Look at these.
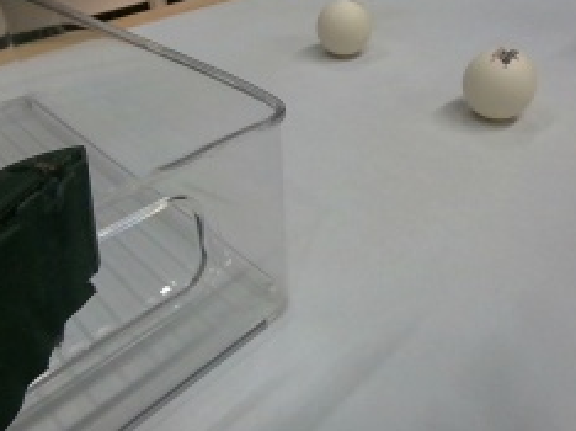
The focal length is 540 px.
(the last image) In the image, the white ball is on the right.
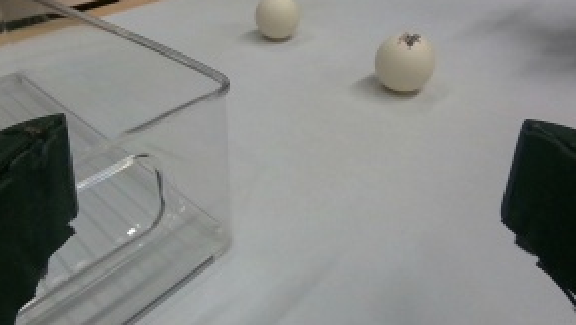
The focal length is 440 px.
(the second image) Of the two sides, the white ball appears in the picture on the right.
